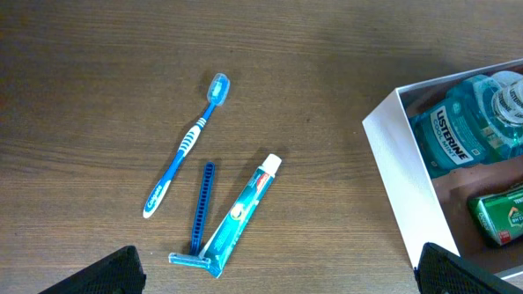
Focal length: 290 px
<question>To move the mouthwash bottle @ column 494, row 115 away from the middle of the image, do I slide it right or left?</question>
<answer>Right.</answer>
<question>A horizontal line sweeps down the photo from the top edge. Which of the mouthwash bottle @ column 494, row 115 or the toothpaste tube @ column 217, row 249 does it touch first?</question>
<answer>The mouthwash bottle.</answer>
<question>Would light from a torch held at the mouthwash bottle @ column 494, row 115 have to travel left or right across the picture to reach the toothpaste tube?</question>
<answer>Left.</answer>
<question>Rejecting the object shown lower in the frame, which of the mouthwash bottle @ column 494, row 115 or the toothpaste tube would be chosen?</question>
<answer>The mouthwash bottle.</answer>
